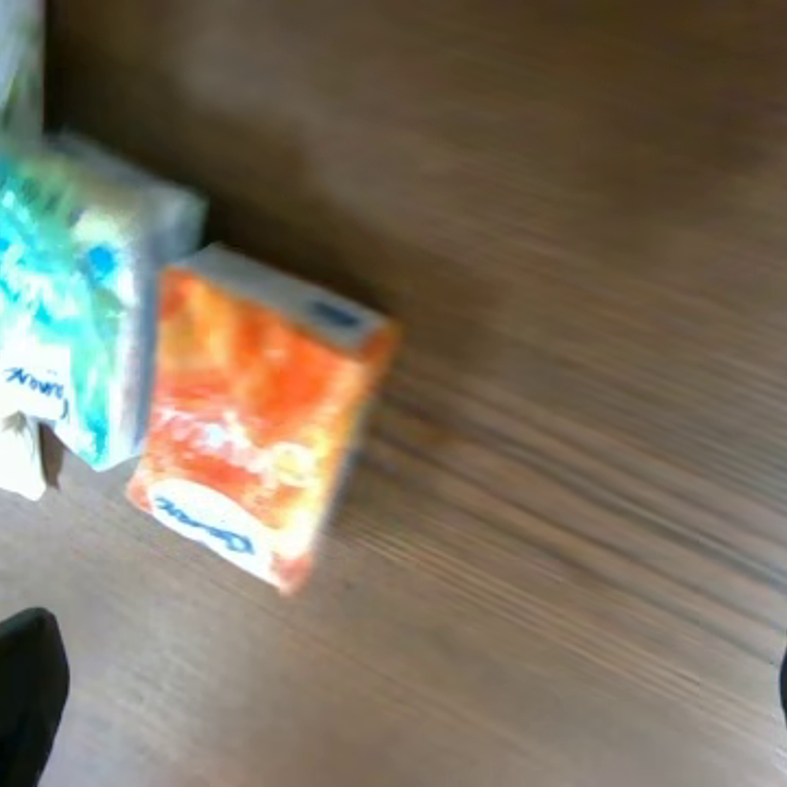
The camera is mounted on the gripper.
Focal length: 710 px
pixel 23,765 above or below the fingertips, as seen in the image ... below
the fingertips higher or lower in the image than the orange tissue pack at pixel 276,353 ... lower
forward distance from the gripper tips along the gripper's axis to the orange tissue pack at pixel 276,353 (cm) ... 7.2
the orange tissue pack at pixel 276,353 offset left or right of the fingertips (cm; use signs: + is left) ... +3.0
